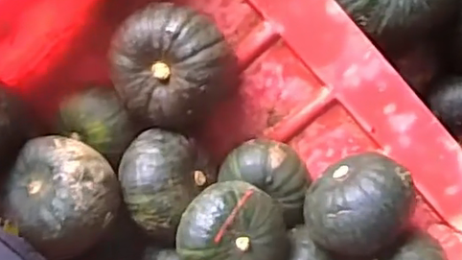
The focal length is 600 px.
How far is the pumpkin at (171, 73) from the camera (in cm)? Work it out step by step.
Edges: (170, 2), (170, 129)
True size ≈ 10.6 cm
Apparent size = 129 - 2 = 127 px
Distance = focal length * true size / apparent size = 600 * 10.6 / 127 = 50.1 cm
